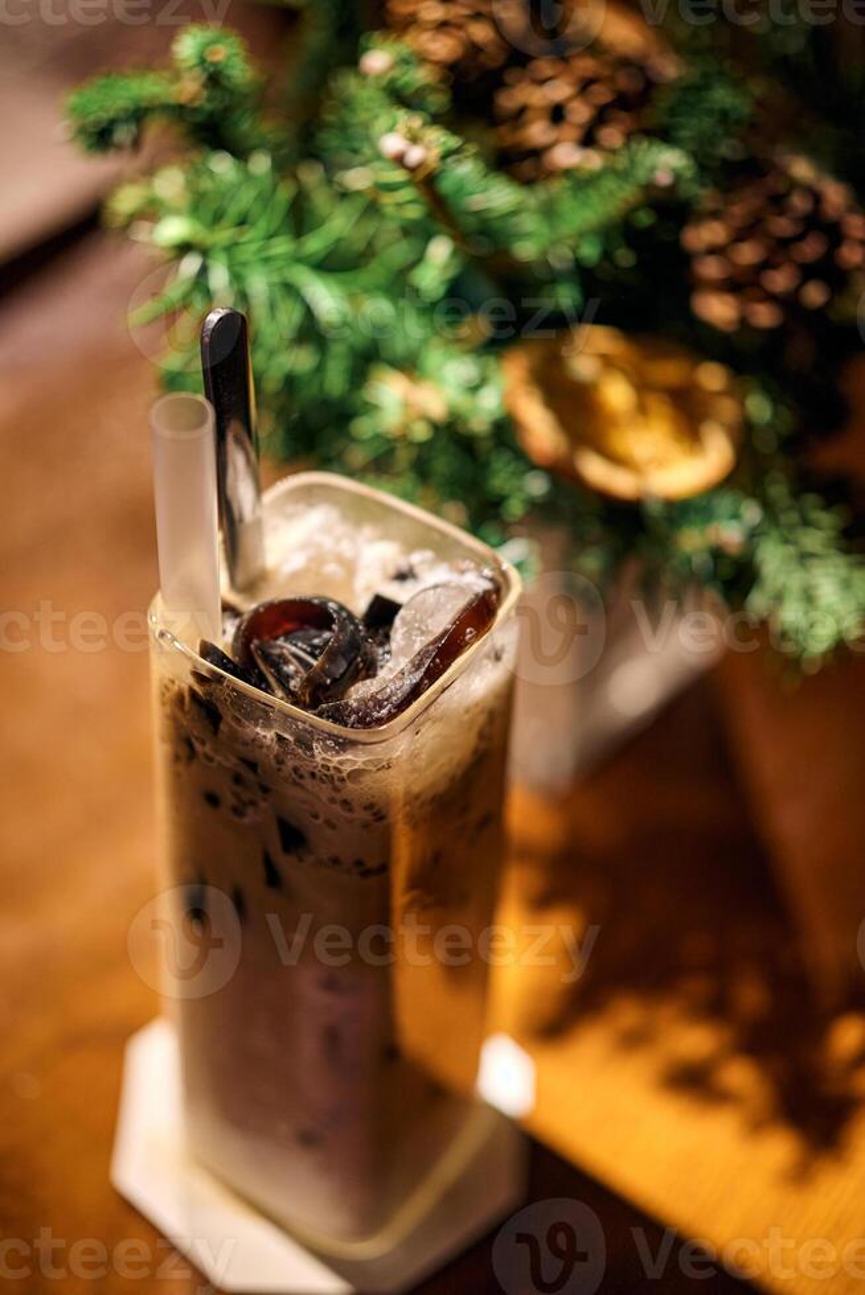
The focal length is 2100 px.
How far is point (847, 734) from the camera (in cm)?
56.0
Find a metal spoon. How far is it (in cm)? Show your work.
Location: (236, 443)
Opposite edges: (222, 308), (246, 588)
Apparent span = √((246 - 222)² + (588 - 308)²) = 281 px
Physical span ≈ 5.5 cm
Depth = focal length × physical span / apparent span = 2100 × 5.5 / 281 = 41.1 cm
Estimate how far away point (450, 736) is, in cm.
41.9
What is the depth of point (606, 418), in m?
0.531
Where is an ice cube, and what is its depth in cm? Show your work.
Location: (425, 619)
Opposite edges: (390, 654), (463, 584)
Apparent span = √((463 - 390)² + (654 - 584)²) = 101 px
Physical span ≈ 2.0 cm
Depth = focal length × physical span / apparent span = 2100 × 2.0 / 101 = 41.6 cm
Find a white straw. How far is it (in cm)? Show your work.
Location: (185, 517)
Opposite edges: (180, 395), (193, 649)
Apparent span = √((193 - 180)² + (649 - 395)²) = 254 px
Physical span ≈ 4.7 cm
Depth = focal length × physical span / apparent span = 2100 × 4.7 / 254 = 38.9 cm
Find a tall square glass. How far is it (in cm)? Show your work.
Location: (331, 901)
Opposite edges: (326, 1250), (347, 484)
Apparent span = √((347 - 326)² + (1250 - 484)²) = 766 px
Physical span ≈ 16.3 cm
Depth = focal length × physical span / apparent span = 2100 × 16.3 / 766 = 44.7 cm
